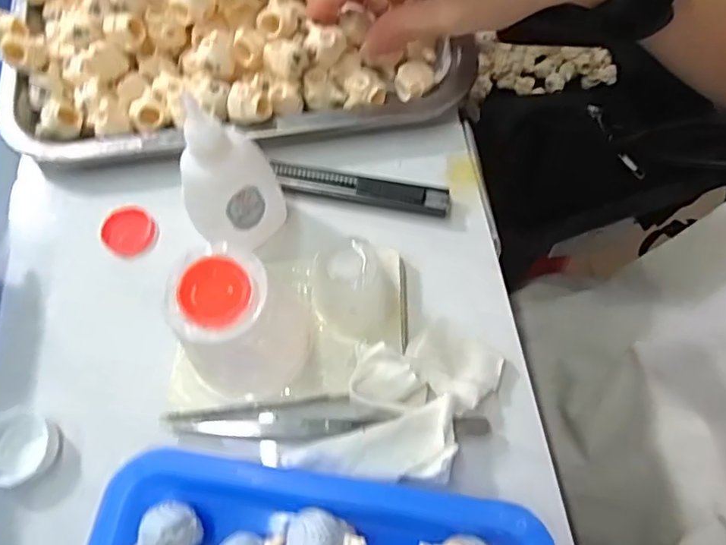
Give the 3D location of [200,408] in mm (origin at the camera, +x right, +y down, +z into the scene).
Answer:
(-71, 60, 251)

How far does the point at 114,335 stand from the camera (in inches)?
10.99

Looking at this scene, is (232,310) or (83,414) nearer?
(232,310)

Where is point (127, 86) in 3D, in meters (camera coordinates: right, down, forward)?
(-0.128, -0.101, 0.312)

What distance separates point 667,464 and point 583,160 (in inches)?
10.77

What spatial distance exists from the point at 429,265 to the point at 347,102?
105 mm

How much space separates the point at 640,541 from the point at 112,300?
1.037 ft

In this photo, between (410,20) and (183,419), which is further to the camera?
(410,20)

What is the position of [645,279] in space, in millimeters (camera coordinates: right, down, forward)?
(215, 5, 424)

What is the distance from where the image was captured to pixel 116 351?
27.6 cm

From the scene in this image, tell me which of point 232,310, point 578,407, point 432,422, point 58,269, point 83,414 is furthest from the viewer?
point 578,407

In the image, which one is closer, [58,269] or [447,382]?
[447,382]

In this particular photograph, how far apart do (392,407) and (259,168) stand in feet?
0.40

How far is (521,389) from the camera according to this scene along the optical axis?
0.26m

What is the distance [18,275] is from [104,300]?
0.151 ft

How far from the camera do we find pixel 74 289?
0.942 feet

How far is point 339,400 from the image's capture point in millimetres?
253

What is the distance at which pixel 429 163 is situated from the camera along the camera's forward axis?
0.31 m

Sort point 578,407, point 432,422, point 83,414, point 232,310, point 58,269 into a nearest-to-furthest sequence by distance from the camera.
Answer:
point 232,310
point 432,422
point 83,414
point 58,269
point 578,407

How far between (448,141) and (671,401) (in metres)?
0.20

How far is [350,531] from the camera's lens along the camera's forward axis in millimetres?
220

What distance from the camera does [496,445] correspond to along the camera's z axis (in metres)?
0.25

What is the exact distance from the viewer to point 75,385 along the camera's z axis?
267 mm
